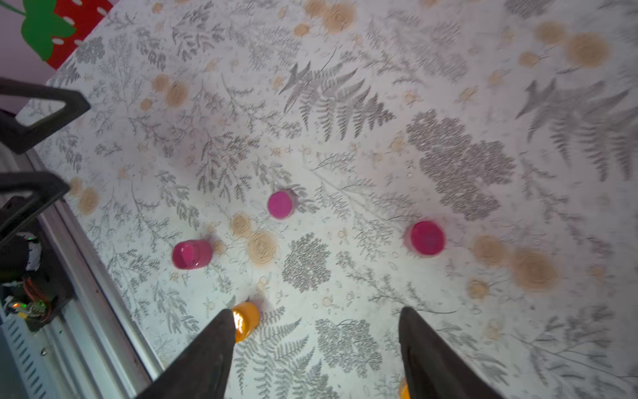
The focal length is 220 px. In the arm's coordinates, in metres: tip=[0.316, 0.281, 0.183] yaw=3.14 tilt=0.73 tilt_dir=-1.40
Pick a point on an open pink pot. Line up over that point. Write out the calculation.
Open pink pot: at (191, 253)
Where the gripper would land: (339, 282)
Error right in the image ≈ -0.167 m
Error up in the image ≈ 0.029 m
Image right, in the arm's axes = (cos(yaw), sin(yaw)) = (cos(3.14), sin(3.14)) = (-1.000, 0.002)
Image up, in the arm's axes = (-sin(yaw), cos(yaw)) = (-0.002, -1.000)
Move = error right × image right + error up × image up = -0.167 × (-1.000, 0.002) + 0.029 × (-0.002, -1.000) = (0.167, -0.029) m
Goal = tip + move = (0.316, 0.281) + (0.167, -0.029) = (0.483, 0.252) m
Distance to move = √(0.167² + (-0.029)²) = 0.169 m
Lined up before moving (within 0.02 m)? 0.169 ≥ 0.02, so no
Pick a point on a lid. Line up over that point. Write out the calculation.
Lid: at (427, 238)
Where the gripper would land: (339, 282)
Error right in the image ≈ 0.090 m
Error up in the image ≈ 0.043 m
Image right, in the arm's axes = (cos(yaw), sin(yaw)) = (cos(3.14), sin(3.14)) = (-1.000, 0.002)
Image up, in the arm's axes = (-sin(yaw), cos(yaw)) = (-0.002, -1.000)
Move = error right × image right + error up × image up = 0.090 × (-1.000, 0.002) + 0.043 × (-0.002, -1.000) = (-0.090, -0.043) m
Goal = tip + move = (0.316, 0.281) + (-0.090, -0.043) = (0.226, 0.238) m
Distance to move = √((-0.090)² + (-0.043)²) = 0.100 m
Lined up before moving (within 0.02 m)? 0.100 ≥ 0.02, so no
